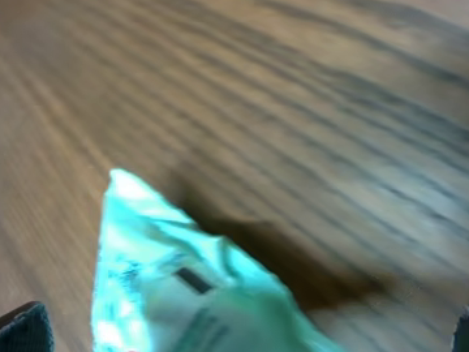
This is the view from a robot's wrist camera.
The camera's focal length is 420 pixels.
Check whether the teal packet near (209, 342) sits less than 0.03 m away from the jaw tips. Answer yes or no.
yes

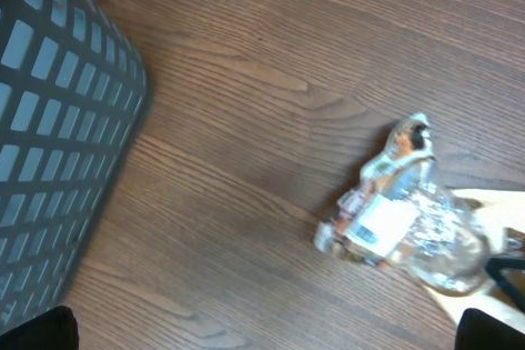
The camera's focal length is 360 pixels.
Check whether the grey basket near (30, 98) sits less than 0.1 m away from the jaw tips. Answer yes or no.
no

